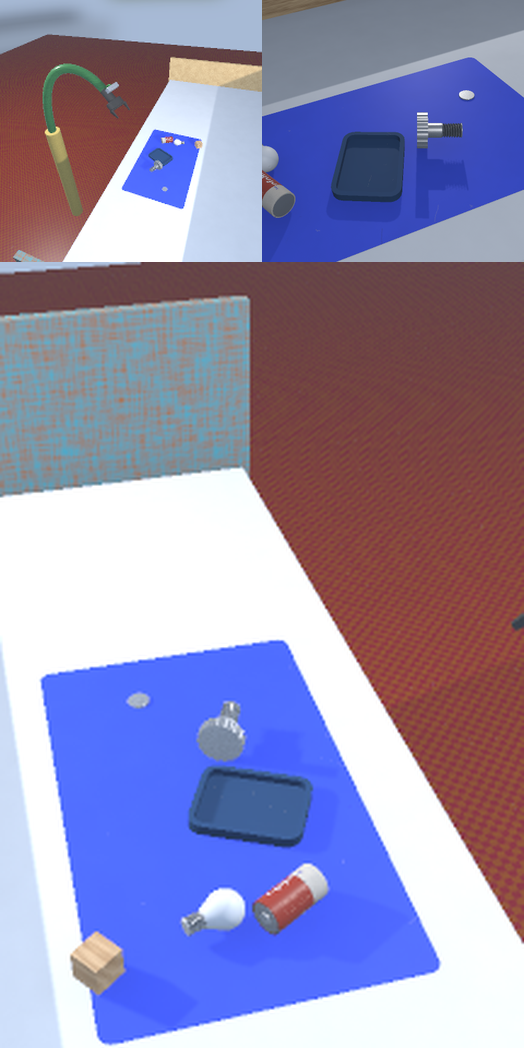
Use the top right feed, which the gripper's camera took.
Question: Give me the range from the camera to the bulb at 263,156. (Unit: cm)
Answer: About 39.7 cm.

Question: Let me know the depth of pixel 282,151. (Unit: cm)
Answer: About 44.7 cm.

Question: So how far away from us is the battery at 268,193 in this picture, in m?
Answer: About 0.352 m.

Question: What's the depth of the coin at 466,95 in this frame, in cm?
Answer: About 51.6 cm.

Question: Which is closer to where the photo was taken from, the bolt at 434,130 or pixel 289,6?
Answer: The bolt at 434,130.

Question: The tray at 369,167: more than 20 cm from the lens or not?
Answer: Yes.

